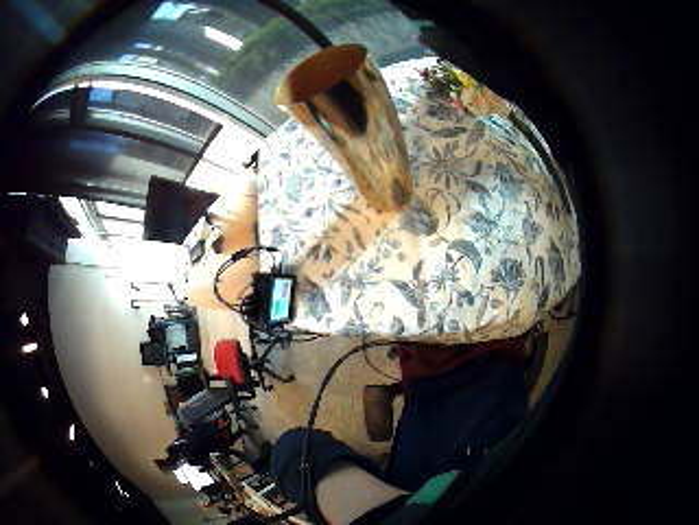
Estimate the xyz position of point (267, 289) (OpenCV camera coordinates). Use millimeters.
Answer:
(-80, 56, 420)

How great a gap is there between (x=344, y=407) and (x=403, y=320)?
1.457 metres

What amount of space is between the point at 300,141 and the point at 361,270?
0.506m

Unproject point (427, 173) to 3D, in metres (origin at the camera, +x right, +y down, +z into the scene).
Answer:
(0.292, -0.215, 0.296)

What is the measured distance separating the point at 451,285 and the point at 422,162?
285 millimetres

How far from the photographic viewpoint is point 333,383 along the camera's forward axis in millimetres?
1294

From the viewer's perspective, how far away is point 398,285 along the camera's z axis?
33.6 cm

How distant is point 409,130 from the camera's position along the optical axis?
30.6 cm

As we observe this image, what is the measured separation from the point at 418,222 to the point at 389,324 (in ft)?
0.772

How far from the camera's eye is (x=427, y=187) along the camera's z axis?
29.9cm

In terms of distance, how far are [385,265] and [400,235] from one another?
77 millimetres

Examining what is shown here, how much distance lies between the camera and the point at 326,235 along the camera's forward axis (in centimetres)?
45.0

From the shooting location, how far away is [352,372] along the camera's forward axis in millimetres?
1209

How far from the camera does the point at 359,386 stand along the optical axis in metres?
1.168

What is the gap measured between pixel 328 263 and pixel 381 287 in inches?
5.74

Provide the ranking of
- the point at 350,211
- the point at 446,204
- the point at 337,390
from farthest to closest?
the point at 337,390 > the point at 350,211 > the point at 446,204

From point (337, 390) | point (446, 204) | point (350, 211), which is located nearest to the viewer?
point (446, 204)

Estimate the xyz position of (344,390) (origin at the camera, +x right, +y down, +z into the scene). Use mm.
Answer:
(383, 1058, 1235)

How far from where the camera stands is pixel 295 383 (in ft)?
5.032

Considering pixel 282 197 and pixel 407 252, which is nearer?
pixel 407 252

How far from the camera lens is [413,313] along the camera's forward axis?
1.026ft

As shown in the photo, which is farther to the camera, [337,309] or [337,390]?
[337,390]

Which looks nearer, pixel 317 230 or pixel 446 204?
pixel 446 204
